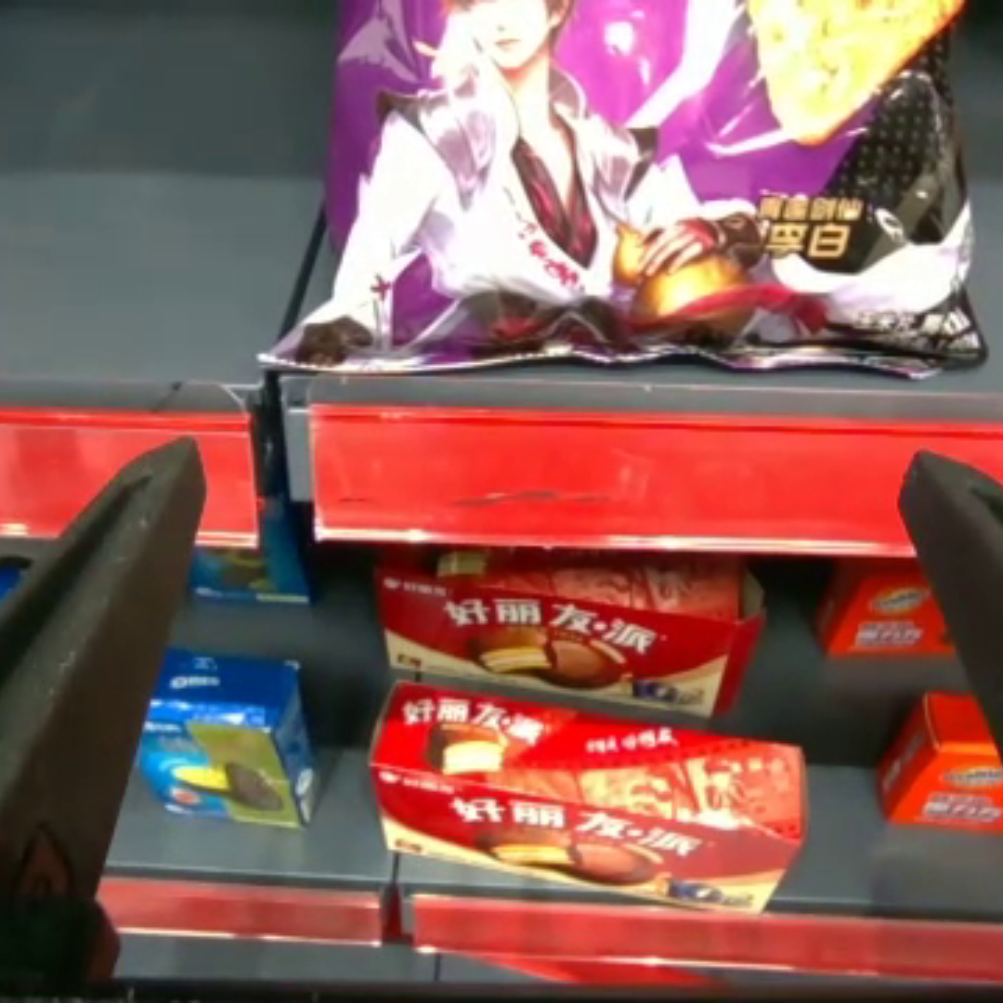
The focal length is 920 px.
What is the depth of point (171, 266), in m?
0.29
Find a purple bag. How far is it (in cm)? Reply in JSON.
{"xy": [644, 182], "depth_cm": 20.8}
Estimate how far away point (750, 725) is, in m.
0.60
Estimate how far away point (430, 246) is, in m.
0.22
